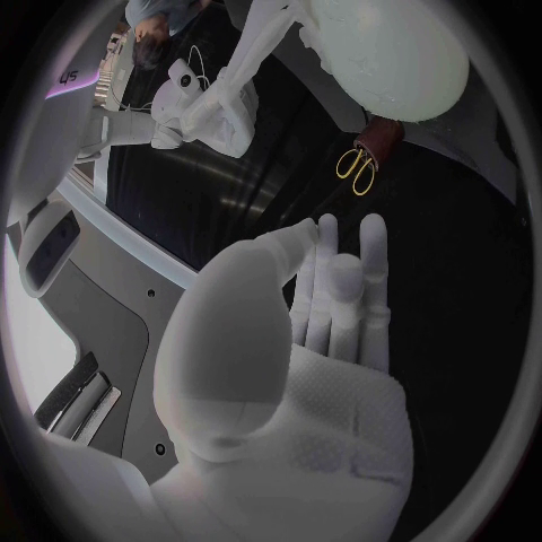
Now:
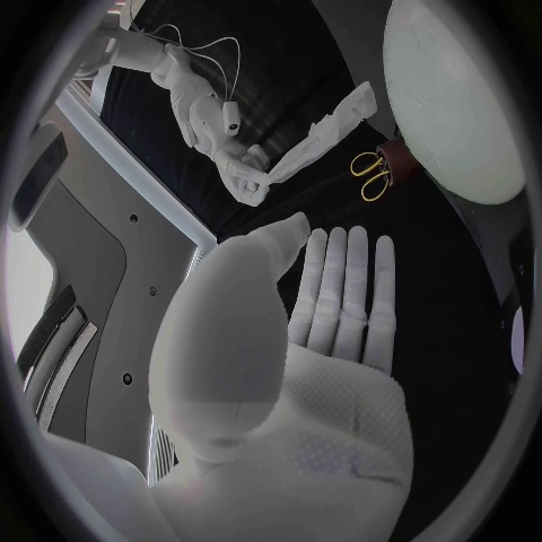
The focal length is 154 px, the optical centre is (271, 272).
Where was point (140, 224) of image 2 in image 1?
[158, 297]
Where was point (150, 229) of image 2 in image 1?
[168, 301]
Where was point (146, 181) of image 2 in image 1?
[158, 257]
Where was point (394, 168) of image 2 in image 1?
[375, 152]
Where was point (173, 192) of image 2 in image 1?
[185, 262]
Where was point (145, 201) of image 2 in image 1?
[159, 275]
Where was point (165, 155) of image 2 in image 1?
[172, 229]
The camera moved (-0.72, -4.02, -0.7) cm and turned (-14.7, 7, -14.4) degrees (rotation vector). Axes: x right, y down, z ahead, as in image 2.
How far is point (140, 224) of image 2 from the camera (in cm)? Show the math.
In image 1: (158, 297)
Lens distortion: too large to triangulate
Estimated depth: about 96.6 cm
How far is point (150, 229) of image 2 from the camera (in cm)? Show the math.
In image 1: (168, 301)
Lens distortion: too large to triangulate
Estimated depth: about 103.7 cm
